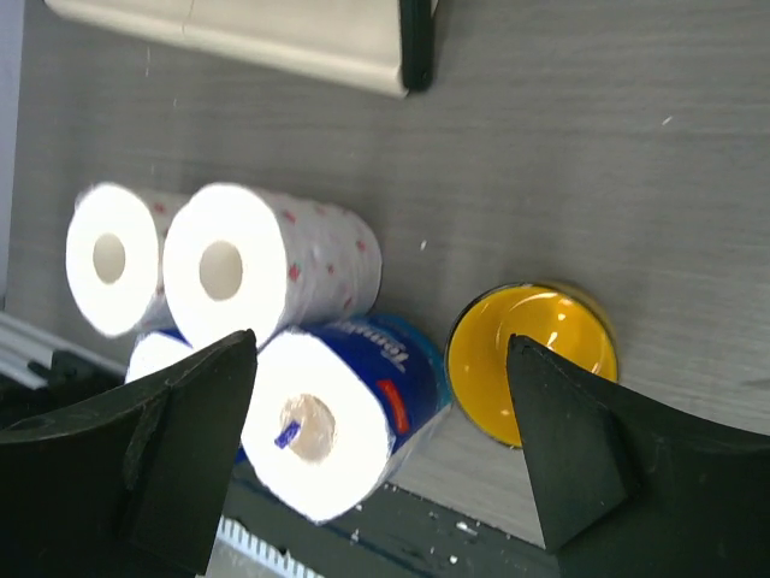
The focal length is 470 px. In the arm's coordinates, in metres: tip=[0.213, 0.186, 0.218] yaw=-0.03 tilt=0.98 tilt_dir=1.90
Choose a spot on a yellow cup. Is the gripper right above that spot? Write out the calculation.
Yellow cup: pixel (479, 340)
Going straight down, the gripper lands at: (512, 319)
Offset right in the image ≈ -0.012 m
Offset up in the image ≈ -0.011 m
Image right, in the arm's axes = (cos(yaw), sin(yaw)) = (cos(-0.03), sin(-0.03)) = (1.000, -0.030)
Image up, in the arm's axes = (-sin(yaw), cos(yaw)) = (0.030, 1.000)
Move = offset right · image right + offset up · image up = -0.012 · (1.000, -0.030) + (-0.011) · (0.030, 1.000) = (-0.012, -0.011) m
New position = tip + move = (0.213, 0.186) + (-0.012, -0.011) = (0.201, 0.175) m
Distance to move = √((-0.012)² + (-0.011)²) = 0.016 m
Lined up (within 0.02 m)? 0.016 < 0.02, so yes
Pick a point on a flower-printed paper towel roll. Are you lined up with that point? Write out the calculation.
Flower-printed paper towel roll: pixel (118, 225)
Going straight down, the gripper lands at: (512, 319)
Offset right in the image ≈ -0.254 m
Offset up in the image ≈ 0.063 m
Image right, in the arm's axes = (cos(yaw), sin(yaw)) = (cos(-0.03), sin(-0.03)) = (1.000, -0.030)
Image up, in the arm's axes = (-sin(yaw), cos(yaw)) = (0.030, 1.000)
Move = offset right · image right + offset up · image up = -0.254 · (1.000, -0.030) + 0.063 · (0.030, 1.000) = (-0.252, 0.071) m
New position = tip + move = (0.213, 0.186) + (-0.252, 0.071) = (-0.039, 0.257) m
Distance to move = √((-0.252)² + 0.071²) = 0.262 m
Lined up (within 0.02 m)? 0.262 ≥ 0.02, so no
